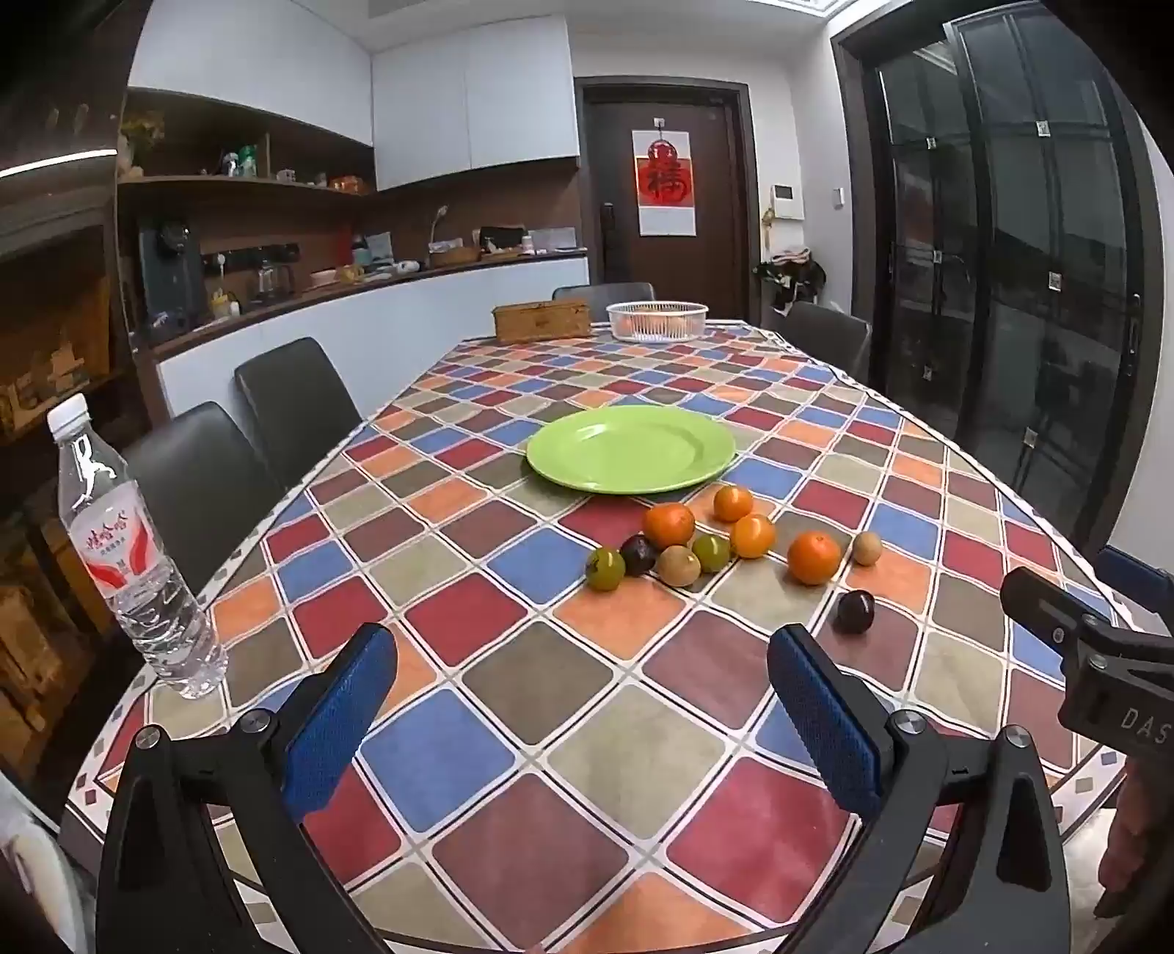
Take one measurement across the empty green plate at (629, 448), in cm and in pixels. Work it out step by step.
Physical size ≈ 22.2 cm
Edge pixels: (525, 453), (737, 447)
Size in pixels = √((737 - 525)² + (453 - 447)²) = 212 px
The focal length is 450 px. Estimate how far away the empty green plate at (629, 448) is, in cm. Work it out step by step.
Distance = focal length × physical size / size in pixels = 450 × 22.2 / 212 = 47.1 cm
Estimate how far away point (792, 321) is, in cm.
99.9
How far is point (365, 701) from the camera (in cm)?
8.6
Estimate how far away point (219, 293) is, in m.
1.080
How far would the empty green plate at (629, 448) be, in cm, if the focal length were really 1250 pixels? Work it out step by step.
Distance = focal length × physical size / size in pixels = 1250 × 22.2 / 212 = 130.9 cm
